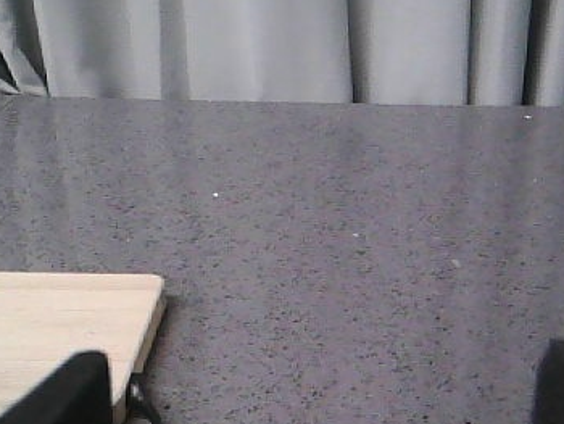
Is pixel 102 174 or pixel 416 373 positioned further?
pixel 102 174

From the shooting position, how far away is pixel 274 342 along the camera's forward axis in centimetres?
44.1

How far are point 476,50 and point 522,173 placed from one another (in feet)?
0.529

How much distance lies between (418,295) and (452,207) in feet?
0.382

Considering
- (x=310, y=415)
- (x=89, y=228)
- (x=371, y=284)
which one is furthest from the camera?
(x=89, y=228)

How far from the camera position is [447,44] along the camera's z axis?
711 mm

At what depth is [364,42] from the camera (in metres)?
0.735

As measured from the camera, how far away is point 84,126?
0.712 metres

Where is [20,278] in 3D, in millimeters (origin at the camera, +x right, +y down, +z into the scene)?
(-152, 38, 474)

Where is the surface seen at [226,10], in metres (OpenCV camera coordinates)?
(-0.052, -0.190, 0.743)

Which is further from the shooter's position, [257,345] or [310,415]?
[257,345]

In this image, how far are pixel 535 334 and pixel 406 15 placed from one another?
1.203 ft

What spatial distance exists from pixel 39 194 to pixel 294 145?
206 millimetres

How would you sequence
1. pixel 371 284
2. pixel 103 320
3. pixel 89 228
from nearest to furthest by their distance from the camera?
pixel 103 320 < pixel 371 284 < pixel 89 228

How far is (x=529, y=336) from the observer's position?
439 mm

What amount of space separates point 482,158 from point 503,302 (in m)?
0.201

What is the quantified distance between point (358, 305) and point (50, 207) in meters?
0.248

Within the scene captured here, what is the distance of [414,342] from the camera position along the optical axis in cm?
43.7

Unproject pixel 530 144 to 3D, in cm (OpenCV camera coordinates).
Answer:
(21.2, -5.8, 66.0)

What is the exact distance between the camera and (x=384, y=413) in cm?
39.1

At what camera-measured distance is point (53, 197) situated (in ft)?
1.964

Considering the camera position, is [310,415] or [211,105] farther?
[211,105]

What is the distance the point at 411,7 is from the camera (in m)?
0.703
